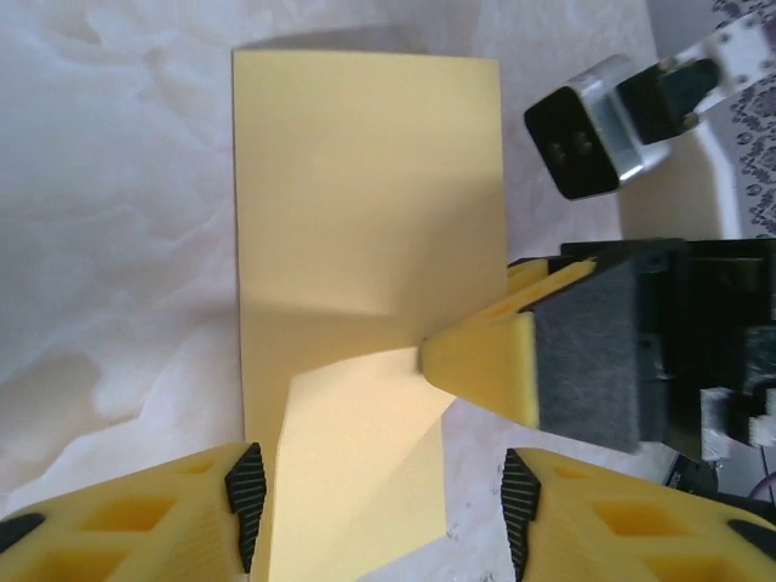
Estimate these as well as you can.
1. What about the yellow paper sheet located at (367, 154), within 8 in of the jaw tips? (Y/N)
Y
